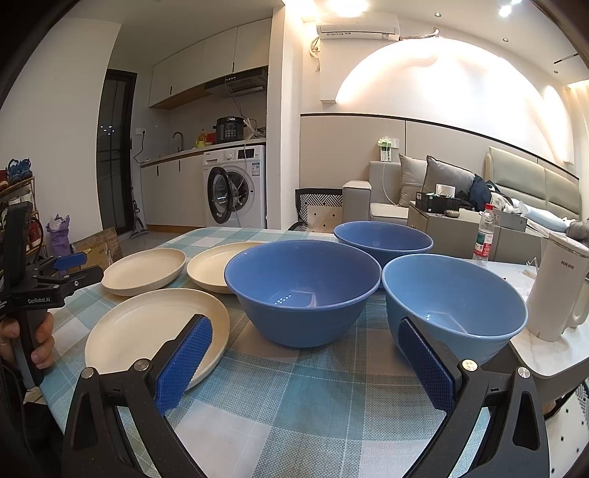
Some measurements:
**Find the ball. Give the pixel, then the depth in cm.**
This photo doesn't show any ball.

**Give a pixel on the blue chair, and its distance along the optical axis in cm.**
This image doesn't seem to have a blue chair in it.

